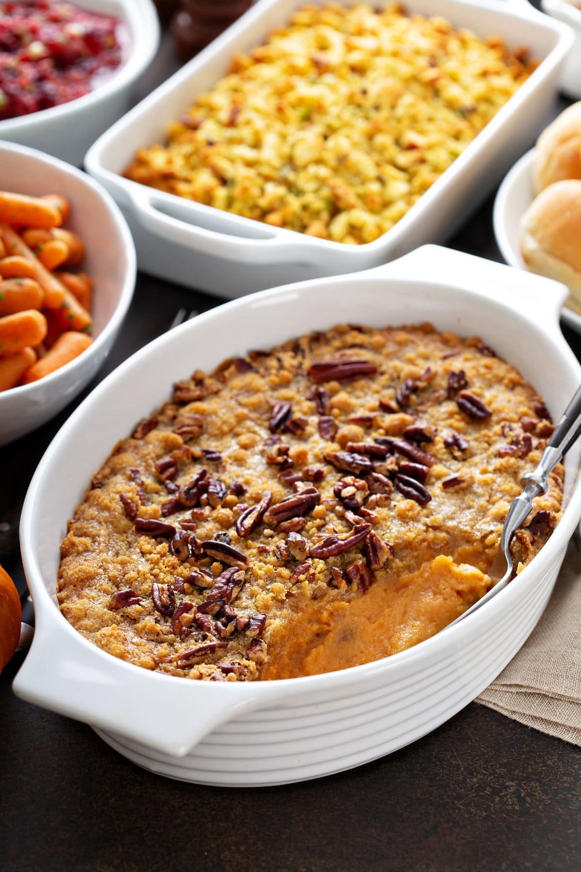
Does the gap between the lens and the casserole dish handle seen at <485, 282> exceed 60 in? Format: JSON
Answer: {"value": false}
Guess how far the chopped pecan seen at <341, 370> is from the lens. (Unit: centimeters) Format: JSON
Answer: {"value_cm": 62.4}
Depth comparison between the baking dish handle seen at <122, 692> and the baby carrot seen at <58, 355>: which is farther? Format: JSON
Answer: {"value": "baby carrot"}
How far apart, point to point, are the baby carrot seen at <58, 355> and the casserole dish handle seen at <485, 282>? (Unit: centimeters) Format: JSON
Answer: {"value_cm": 20.4}
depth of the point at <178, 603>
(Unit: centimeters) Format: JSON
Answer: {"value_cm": 53.8}
